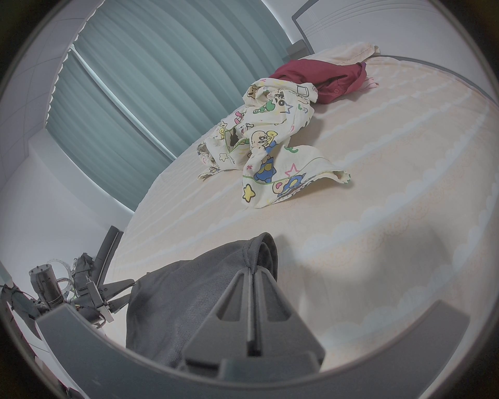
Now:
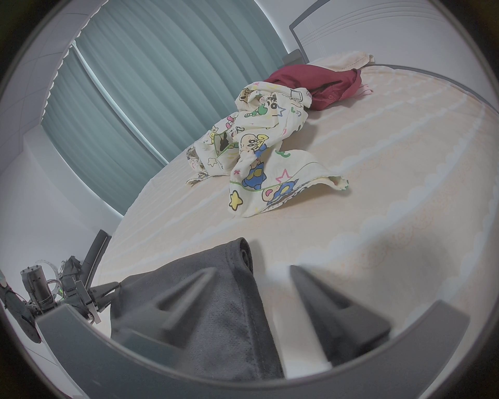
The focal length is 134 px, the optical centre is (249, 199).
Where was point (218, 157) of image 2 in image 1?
[230, 152]
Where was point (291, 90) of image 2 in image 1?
[298, 86]
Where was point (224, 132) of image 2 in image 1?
[234, 128]
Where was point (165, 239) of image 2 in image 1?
[181, 230]
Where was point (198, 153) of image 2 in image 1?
[209, 149]
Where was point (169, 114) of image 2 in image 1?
[175, 110]
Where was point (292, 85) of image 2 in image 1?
[298, 80]
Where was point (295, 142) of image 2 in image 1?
[302, 137]
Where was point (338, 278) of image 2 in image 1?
[340, 260]
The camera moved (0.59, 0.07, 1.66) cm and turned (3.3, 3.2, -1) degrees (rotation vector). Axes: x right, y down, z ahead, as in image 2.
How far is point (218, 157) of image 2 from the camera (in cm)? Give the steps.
In image 1: (230, 152)
Lens distortion: small
Corrected for the turn = (230, 152) rotated by (-3.3, -3.2, 1) degrees = (223, 160)
Parallax in x = 223 − 218 = 5 px, too small to triangulate
Estimated depth ≈ 21.5 cm
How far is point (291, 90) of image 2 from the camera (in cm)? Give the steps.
In image 1: (298, 86)
Lens distortion: too large to triangulate
Estimated depth ≈ 20.6 cm
